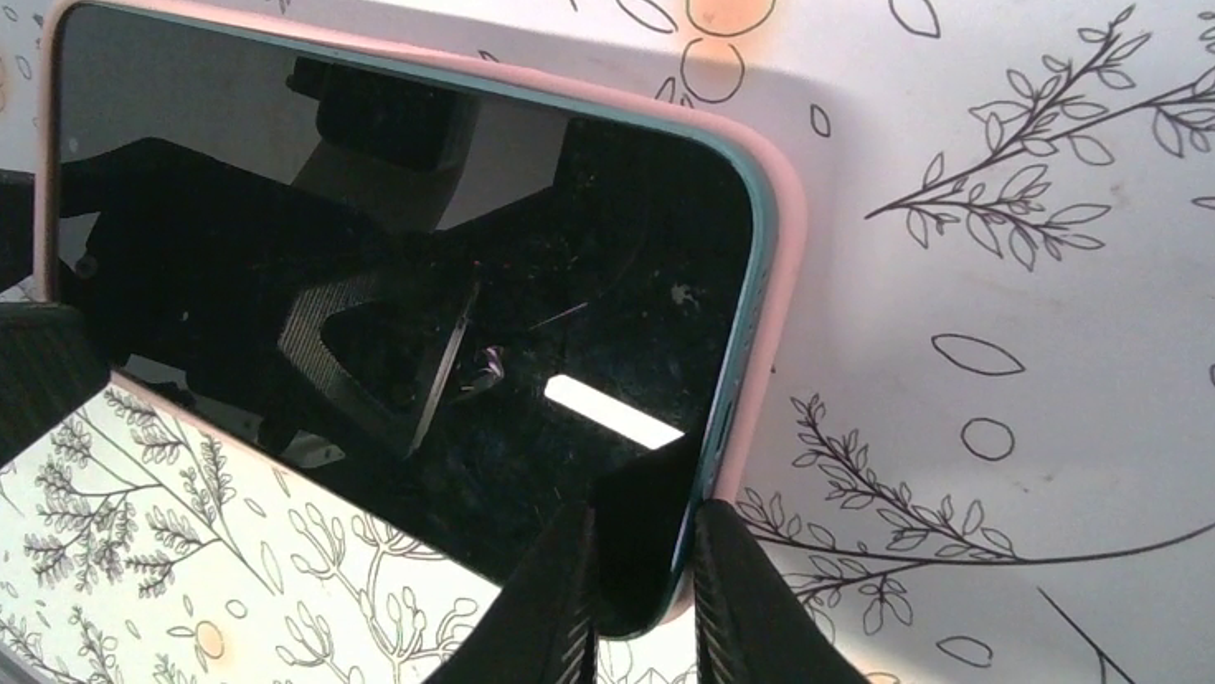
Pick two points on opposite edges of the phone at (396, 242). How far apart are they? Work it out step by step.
Physical size ≈ 8.2 cm
Opposite edges: (335, 490), (444, 53)
Apparent size = √((444 - 335)² + (490 - 53)²) = 450 px
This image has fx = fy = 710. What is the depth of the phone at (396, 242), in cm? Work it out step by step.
Depth = focal length × physical size / apparent size = 710 × 8.2 / 450 = 12.9 cm
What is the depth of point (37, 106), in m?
0.15
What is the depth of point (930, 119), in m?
0.09
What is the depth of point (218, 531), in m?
0.15
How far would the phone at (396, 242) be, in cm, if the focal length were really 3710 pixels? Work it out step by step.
Depth = focal length × physical size / apparent size = 3710 × 8.2 / 450 = 67.6 cm
